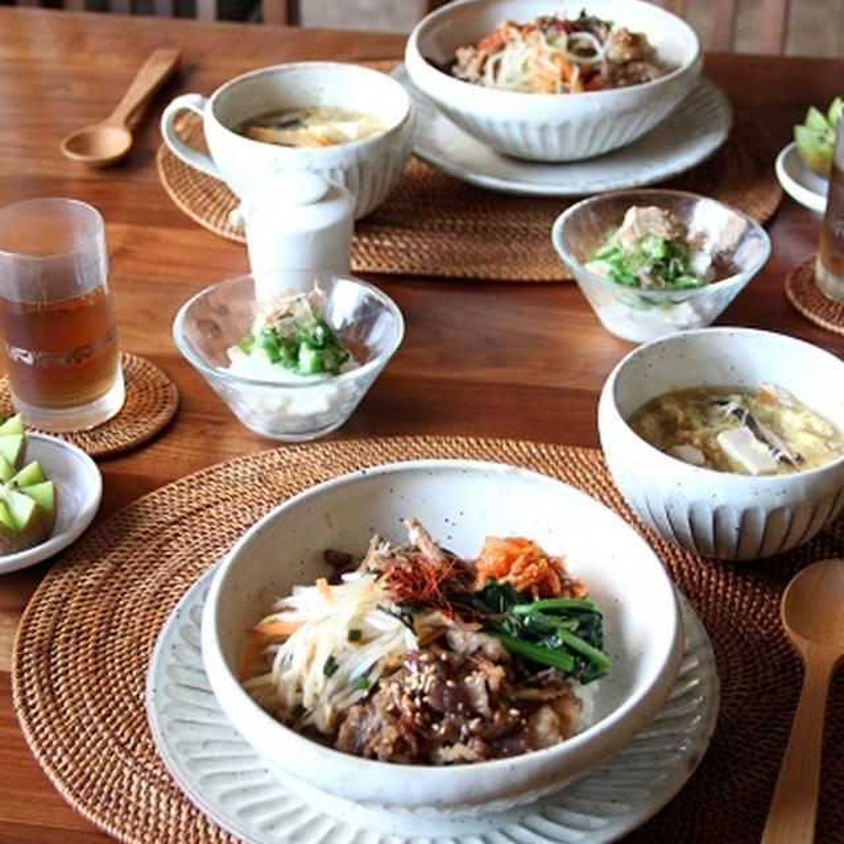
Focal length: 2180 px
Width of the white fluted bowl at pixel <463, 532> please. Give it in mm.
The physical width of the white fluted bowl at pixel <463, 532> comes out to 209 millimeters.
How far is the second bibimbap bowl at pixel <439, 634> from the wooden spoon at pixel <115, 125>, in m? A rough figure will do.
The wooden spoon at pixel <115, 125> lies at a distance from the second bibimbap bowl at pixel <439, 634> of about 0.55 meters.
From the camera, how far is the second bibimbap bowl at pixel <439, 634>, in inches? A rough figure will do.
The camera sees the second bibimbap bowl at pixel <439, 634> at a depth of 37 inches.
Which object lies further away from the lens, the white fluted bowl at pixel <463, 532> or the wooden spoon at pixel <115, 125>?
Comparing the white fluted bowl at pixel <463, 532> with the wooden spoon at pixel <115, 125>, the object at greater depth is the wooden spoon.
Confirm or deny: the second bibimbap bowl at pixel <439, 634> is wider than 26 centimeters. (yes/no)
No
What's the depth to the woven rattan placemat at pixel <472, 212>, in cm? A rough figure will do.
The camera sees the woven rattan placemat at pixel <472, 212> at a depth of 130 centimeters.
